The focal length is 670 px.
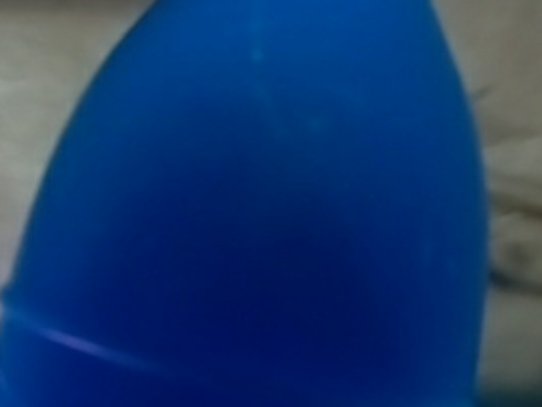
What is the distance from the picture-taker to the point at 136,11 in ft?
0.211

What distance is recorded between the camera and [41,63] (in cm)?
6.3

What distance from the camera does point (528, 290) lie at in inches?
2.91

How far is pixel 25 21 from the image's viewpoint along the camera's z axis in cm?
6.2

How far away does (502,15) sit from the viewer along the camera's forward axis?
0.071 metres

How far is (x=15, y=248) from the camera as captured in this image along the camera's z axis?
61 millimetres
